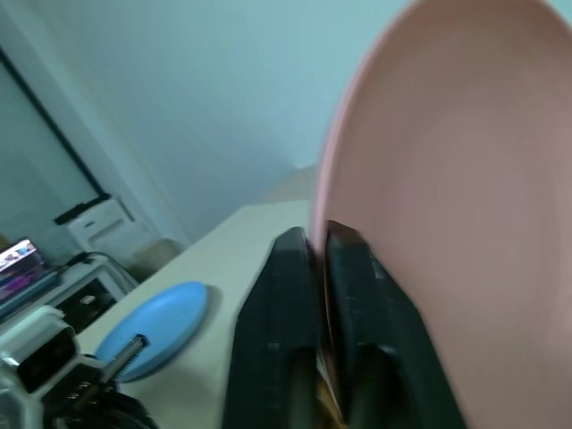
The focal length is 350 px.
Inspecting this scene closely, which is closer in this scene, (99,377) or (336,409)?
(336,409)

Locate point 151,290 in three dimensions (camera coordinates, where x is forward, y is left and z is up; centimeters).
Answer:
(74.1, 27.3, -15.9)

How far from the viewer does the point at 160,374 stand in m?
0.450

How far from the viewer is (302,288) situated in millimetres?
67

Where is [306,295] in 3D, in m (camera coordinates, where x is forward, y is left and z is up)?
(0.066, -0.005, -0.015)

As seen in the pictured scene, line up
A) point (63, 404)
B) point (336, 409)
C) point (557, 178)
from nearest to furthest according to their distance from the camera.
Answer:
point (336, 409)
point (557, 178)
point (63, 404)

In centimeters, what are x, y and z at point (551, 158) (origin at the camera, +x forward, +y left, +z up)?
(16.2, -12.6, 2.7)

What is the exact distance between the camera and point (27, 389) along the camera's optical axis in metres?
0.238

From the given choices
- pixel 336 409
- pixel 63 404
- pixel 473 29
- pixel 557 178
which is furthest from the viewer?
pixel 63 404

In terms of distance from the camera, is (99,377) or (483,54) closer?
(483,54)

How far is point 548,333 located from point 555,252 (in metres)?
0.037

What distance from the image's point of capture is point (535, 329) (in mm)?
153

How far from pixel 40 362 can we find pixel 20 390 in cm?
1.9

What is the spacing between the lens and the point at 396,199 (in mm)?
121

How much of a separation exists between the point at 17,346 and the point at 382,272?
0.877 ft

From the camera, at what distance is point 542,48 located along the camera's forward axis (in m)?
0.145

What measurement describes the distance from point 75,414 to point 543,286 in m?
0.301

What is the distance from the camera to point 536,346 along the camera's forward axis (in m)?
0.150

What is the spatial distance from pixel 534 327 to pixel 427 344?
0.421 feet

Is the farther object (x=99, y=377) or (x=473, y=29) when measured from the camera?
(x=99, y=377)

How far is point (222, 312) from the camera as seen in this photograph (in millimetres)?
512

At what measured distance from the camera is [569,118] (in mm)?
157
